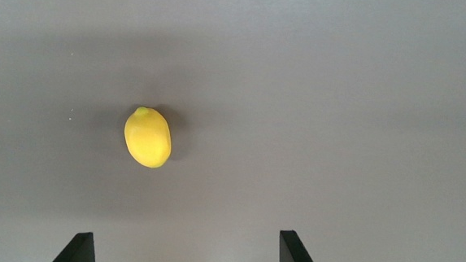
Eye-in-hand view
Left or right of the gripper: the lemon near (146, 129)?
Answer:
Left
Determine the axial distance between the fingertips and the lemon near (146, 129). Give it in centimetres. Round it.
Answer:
27 centimetres
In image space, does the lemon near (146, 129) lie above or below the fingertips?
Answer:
Above
